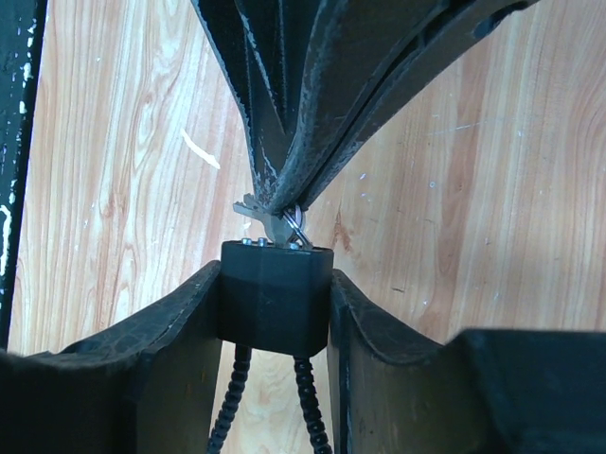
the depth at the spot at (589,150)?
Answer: 9.2 inches
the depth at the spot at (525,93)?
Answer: 9.2 inches
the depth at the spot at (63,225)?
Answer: 9.9 inches
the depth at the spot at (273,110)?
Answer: 4.0 inches
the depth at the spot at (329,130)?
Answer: 3.4 inches
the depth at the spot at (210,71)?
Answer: 9.6 inches
